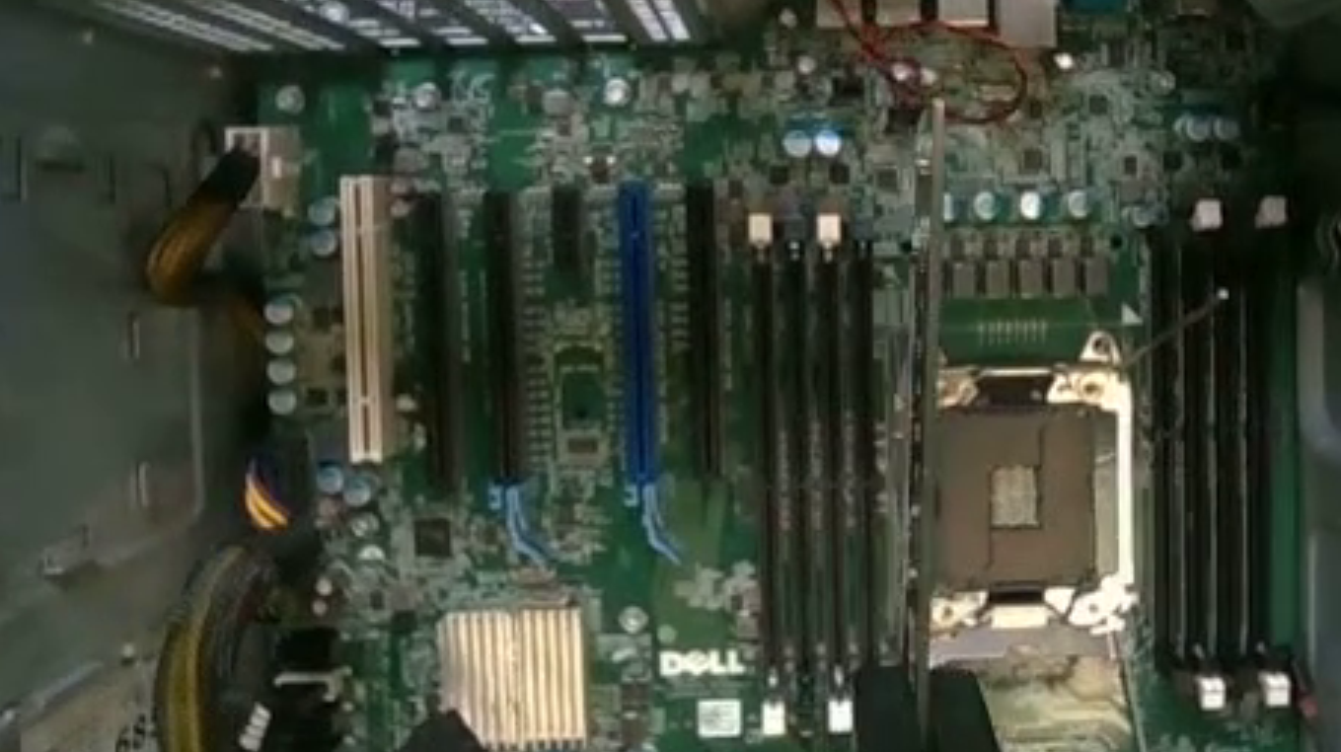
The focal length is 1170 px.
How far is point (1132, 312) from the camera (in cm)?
37.0
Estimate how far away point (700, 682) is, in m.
0.369
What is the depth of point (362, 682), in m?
0.365
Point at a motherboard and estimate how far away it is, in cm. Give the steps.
Pixel: (599, 288)
Edges: (313, 490), (1288, 371)
Size in pixels = √((1288 - 313)² + (490 - 371)²) = 982 px
Real size ≈ 30.7 cm
Distance from the camera = focal length × real size / size in pixels = 1170 × 30.7 / 982 = 36.6 cm
